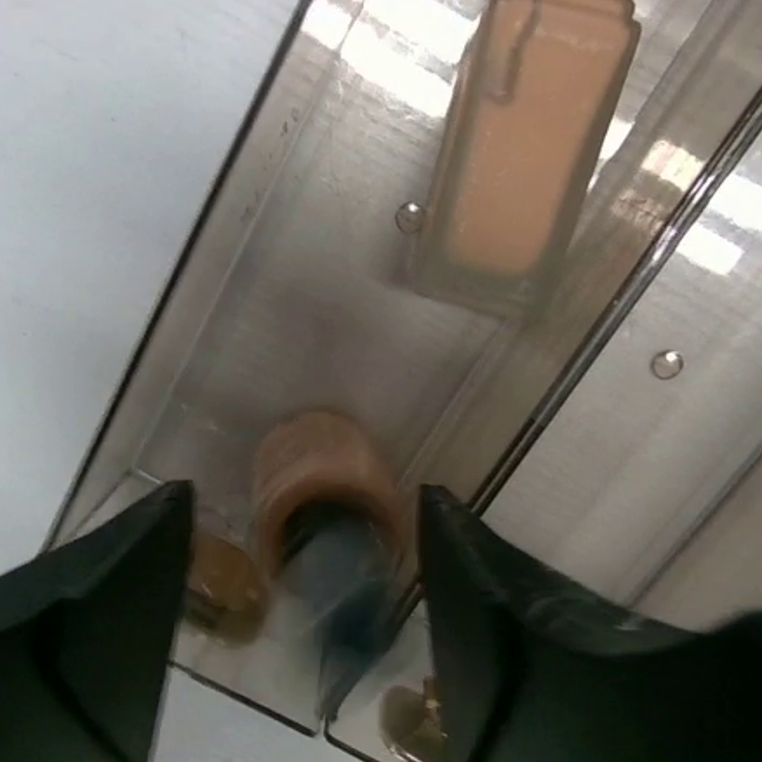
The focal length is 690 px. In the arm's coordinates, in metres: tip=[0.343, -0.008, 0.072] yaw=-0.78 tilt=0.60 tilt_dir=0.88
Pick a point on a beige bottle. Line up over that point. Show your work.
Beige bottle: at (543, 70)
Where the gripper would land: (305, 488)
Gap right in the picture ~ 0.050 m
Gap up in the picture ~ 0.089 m
Picture right, in the arm's axes = (cos(yaw), sin(yaw)) = (cos(-0.78), sin(-0.78)) = (0.711, -0.703)
Picture up, in the arm's axes = (-sin(yaw), cos(yaw)) = (0.703, 0.711)
Move = gap right * picture right + gap up * picture up = 0.050 * (0.711, -0.703) + 0.089 * (0.703, 0.711) = (0.098, 0.028) m
Target = tip + move = (0.343, -0.008) + (0.098, 0.028) = (0.441, 0.020) m
Distance to move = sqrt(0.098**2 + 0.028**2) = 0.102 m
Already lined up (within 0.02 m)? 0.102 >= 0.02, so no
